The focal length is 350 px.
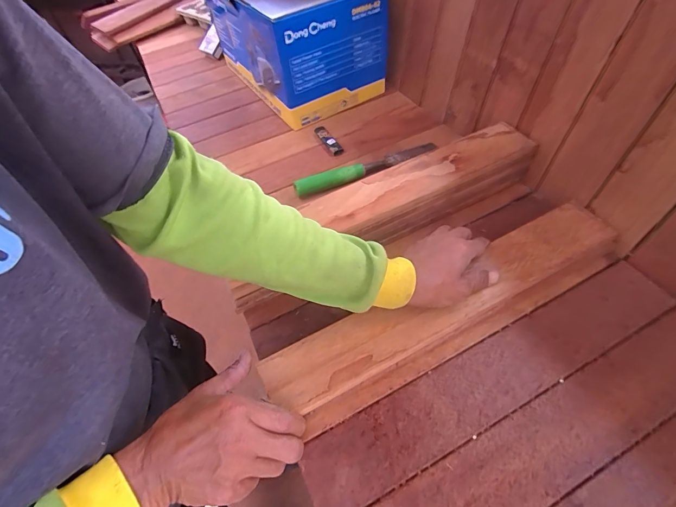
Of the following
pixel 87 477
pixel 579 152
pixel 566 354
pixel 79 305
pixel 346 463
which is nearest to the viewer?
pixel 79 305

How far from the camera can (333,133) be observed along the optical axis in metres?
0.61

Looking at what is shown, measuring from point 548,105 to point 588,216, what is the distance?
14.8cm

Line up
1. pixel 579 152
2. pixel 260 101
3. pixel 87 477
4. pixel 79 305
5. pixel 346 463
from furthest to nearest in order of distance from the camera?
pixel 260 101, pixel 579 152, pixel 346 463, pixel 87 477, pixel 79 305

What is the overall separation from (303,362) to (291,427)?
6.2 centimetres

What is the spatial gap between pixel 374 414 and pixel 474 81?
0.47 m

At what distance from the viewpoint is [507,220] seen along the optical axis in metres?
0.47

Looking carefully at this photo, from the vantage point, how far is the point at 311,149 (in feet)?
1.94

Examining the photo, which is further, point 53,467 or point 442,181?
point 442,181

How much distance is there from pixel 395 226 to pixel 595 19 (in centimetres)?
29.2

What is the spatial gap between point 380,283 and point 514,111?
346 mm

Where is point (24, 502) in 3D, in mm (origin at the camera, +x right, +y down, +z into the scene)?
(-198, 157, 222)

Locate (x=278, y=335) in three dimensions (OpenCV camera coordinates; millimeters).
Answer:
(-67, 92, 393)

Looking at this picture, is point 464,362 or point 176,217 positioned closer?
point 176,217

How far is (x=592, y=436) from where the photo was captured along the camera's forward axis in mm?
306

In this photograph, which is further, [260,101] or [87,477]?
[260,101]

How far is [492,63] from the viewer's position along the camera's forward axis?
1.578 ft

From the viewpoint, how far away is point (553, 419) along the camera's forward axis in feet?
1.04

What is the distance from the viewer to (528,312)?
15.06 inches

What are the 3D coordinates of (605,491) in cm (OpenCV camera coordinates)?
(21.4, 19.1, 28.2)

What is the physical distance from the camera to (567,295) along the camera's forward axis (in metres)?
0.39

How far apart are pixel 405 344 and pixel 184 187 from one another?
24.3 cm

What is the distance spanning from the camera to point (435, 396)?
33.7 centimetres
